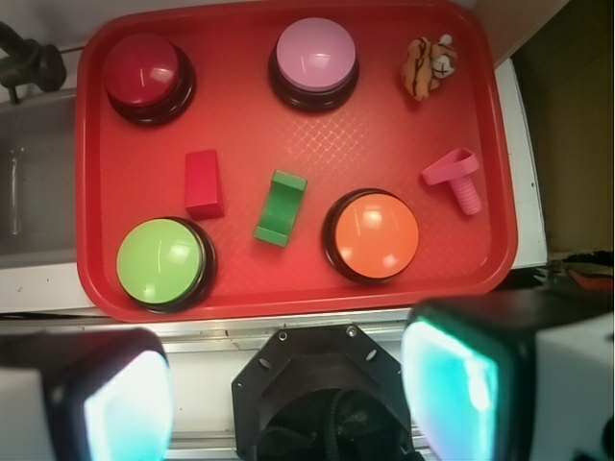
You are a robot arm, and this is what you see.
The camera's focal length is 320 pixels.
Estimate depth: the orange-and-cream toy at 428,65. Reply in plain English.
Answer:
About 11.5 in.
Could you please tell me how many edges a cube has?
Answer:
A cube has twelve edges.
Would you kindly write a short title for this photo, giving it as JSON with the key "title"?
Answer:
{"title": "Colourful Buttons and Small Toys on a Tray"}
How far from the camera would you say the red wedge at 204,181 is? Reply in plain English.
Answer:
The camera is 11.4 in from the red wedge at 204,181.
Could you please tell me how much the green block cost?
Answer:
Sorry, the photo can't show that.
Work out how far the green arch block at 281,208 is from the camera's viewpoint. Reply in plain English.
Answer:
It's 11.3 in away.
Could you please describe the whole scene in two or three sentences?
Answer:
A red tray seen from above holds several round, dome-topped buttons on dark bases, along with a few small blocks, a pink plastic piece with a threaded end and a small striped toy. Part of a dark gripper with glowing, pale blue-green areas on either side shows at the bottom of the picture. A grey basin-like area is at the left edge.
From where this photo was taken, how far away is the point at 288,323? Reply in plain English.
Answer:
Roughly 11.7 in from the viewpoint.
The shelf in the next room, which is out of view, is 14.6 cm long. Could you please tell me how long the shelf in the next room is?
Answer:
14.6 cm
